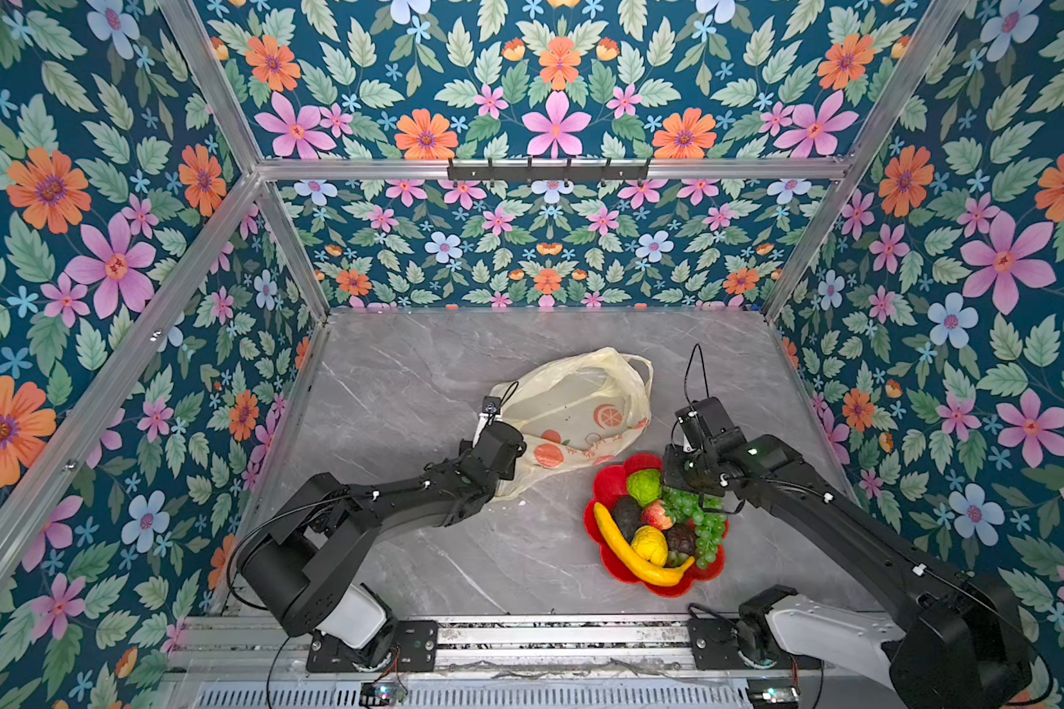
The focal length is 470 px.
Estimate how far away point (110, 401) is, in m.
0.608
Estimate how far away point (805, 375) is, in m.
1.137
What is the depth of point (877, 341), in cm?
91.1
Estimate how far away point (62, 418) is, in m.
0.572
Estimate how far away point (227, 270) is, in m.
0.904
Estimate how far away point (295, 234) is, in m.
1.087
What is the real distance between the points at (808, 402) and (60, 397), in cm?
135.1
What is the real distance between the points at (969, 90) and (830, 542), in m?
0.736
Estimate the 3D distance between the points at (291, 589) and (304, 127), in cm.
82.0
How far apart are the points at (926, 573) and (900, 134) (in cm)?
80.4
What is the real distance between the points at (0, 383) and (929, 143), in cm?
134.8
